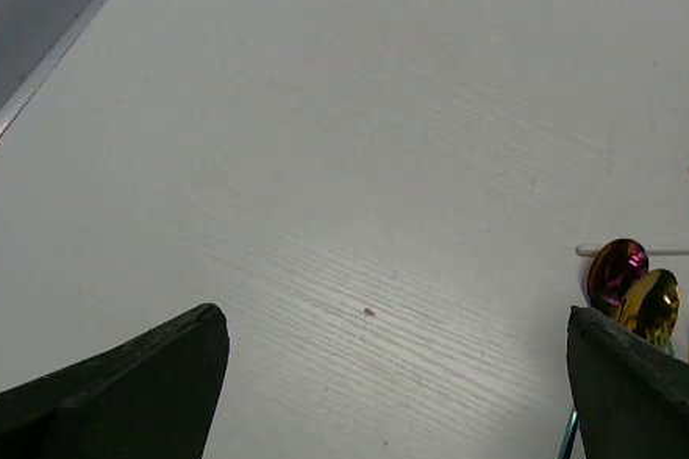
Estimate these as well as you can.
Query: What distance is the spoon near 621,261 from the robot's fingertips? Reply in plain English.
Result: 295 mm away.
